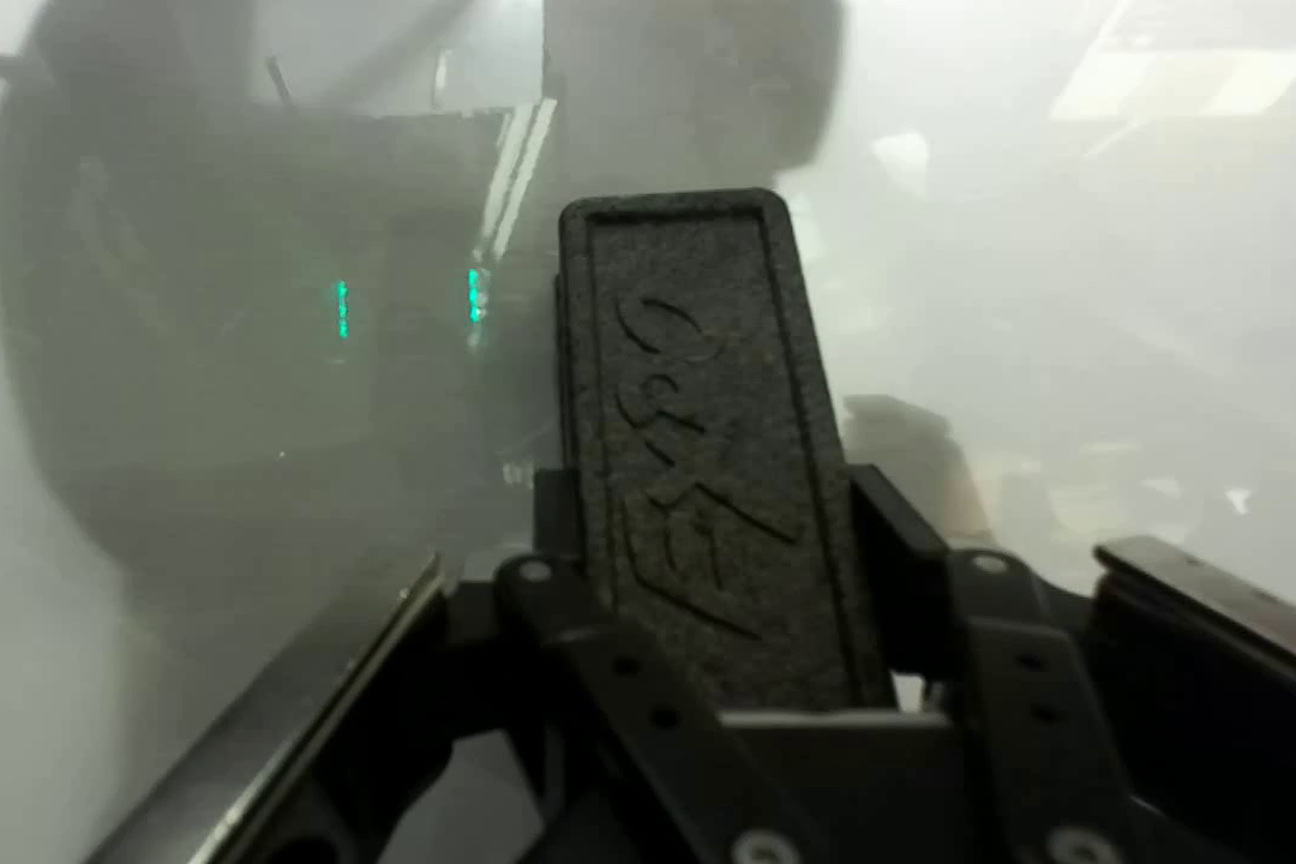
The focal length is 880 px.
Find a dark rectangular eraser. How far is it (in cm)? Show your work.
Pixel: (696, 406)
Edge pixels: (578, 484), (837, 431)
Size in pixels = sqrt((837 - 578)**2 + (484 - 431)**2) = 264 px
Real size ~ 5.0 cm
Distance = focal length * real size / size in pixels = 880 * 5.0 / 264 = 16.7 cm
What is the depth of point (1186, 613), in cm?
11.2
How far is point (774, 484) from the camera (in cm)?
16.0
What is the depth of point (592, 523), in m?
0.153
